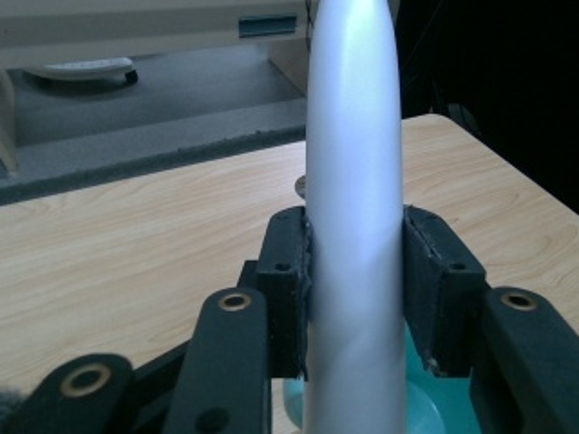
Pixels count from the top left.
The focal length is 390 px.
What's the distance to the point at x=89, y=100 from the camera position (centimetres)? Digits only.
161.9
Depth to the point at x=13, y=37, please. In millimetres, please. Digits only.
1085
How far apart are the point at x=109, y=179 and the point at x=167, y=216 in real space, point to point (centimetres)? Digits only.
104.6
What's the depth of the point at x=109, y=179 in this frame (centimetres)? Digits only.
130.2
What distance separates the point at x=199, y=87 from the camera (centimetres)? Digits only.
176.1
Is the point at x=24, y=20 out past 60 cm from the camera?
Yes
